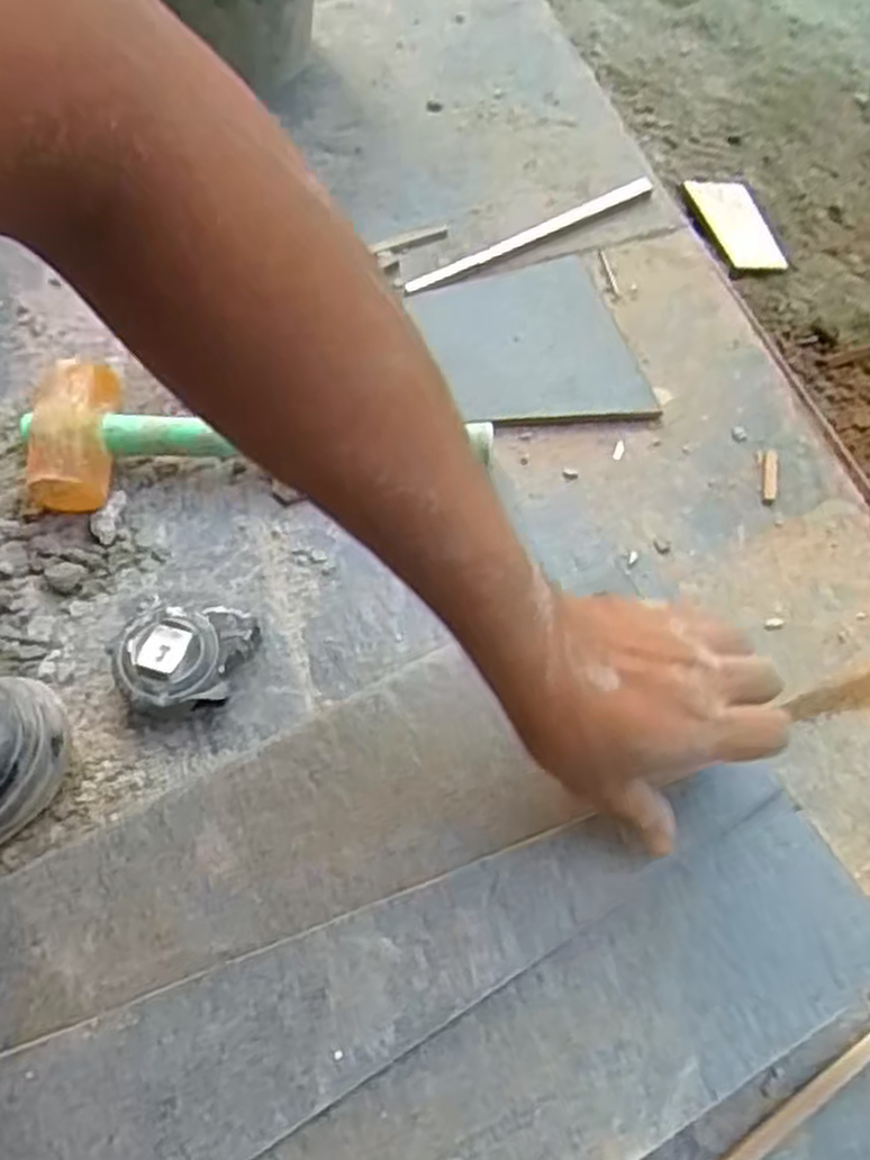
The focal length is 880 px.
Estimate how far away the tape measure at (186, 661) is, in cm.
54.0
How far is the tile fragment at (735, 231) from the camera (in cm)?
77.5
